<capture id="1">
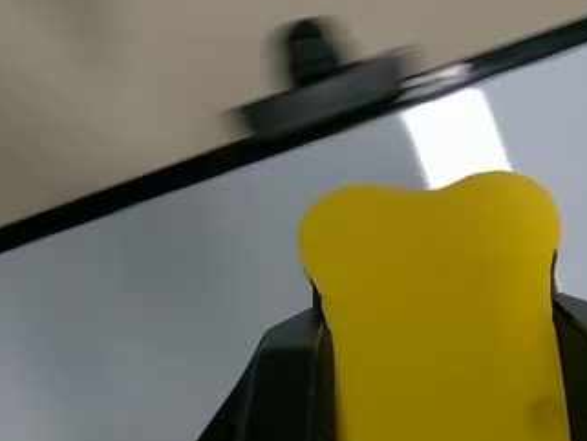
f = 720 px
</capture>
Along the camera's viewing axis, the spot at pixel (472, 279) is 4 in out.
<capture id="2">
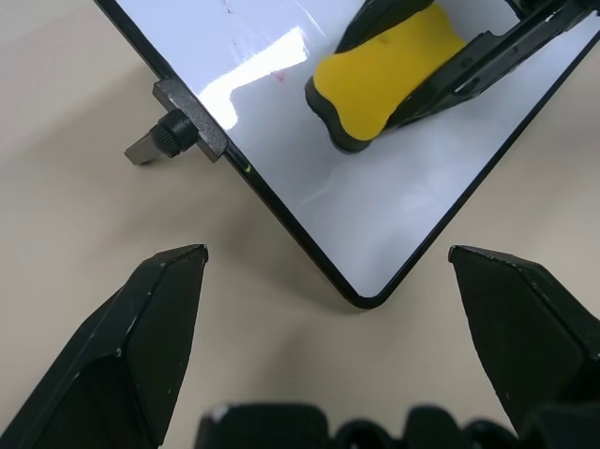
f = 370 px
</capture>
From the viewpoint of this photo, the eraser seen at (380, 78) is 5 in away.
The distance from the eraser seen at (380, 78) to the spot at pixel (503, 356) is 4 in.
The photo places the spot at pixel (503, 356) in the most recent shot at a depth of 3 in.
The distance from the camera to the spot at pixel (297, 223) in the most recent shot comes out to 5 in.
